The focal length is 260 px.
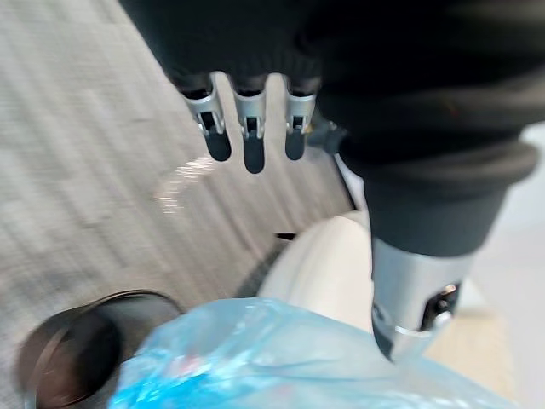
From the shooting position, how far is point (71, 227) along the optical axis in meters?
0.543

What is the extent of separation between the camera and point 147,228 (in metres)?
0.679

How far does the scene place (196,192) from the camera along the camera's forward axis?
32.74 inches

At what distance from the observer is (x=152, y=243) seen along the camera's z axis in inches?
26.70

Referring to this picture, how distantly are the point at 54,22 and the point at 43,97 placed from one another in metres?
0.211

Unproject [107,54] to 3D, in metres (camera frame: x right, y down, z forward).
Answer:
(-0.468, -0.425, 0.695)

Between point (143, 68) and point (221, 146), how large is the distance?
81.3 cm

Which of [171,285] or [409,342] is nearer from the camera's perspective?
[409,342]

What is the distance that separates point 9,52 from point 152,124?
1.031ft

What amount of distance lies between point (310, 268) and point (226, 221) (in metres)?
0.386

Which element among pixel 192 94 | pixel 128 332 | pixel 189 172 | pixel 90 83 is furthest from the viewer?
pixel 189 172

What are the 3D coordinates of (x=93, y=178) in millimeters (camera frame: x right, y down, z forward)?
(-436, -78, 599)

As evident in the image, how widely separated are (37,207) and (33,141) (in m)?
0.140

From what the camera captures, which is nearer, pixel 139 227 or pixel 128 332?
pixel 128 332

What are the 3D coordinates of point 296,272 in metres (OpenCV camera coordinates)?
(0.043, 0.156, 0.663)

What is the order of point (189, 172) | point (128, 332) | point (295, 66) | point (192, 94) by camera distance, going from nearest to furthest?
point (295, 66) < point (192, 94) < point (128, 332) < point (189, 172)

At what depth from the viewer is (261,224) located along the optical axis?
42.06 inches

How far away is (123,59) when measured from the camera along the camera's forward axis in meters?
0.729

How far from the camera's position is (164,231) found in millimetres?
716

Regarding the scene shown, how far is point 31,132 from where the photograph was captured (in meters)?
0.521

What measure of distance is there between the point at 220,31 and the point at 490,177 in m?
0.058

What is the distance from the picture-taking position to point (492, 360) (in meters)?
0.727

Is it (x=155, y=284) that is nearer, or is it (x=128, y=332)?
(x=128, y=332)
